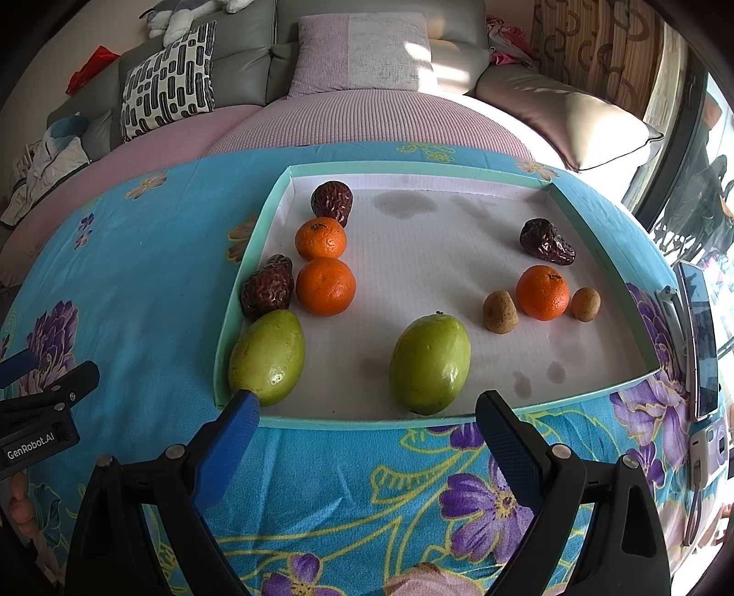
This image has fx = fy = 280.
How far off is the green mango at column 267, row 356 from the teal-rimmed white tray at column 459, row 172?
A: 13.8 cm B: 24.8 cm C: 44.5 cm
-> B
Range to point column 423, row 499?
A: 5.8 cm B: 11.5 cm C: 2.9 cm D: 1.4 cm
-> B
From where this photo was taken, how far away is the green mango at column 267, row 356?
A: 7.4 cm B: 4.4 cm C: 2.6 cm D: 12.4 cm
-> D
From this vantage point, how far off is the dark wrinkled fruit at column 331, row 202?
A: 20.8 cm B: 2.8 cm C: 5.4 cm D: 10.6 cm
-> A
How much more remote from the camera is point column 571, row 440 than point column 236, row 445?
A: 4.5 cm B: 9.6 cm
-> A
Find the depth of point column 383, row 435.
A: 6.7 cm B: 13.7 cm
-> B
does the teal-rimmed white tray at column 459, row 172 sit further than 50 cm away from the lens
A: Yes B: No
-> B
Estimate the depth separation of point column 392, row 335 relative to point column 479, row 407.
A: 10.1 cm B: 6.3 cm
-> B
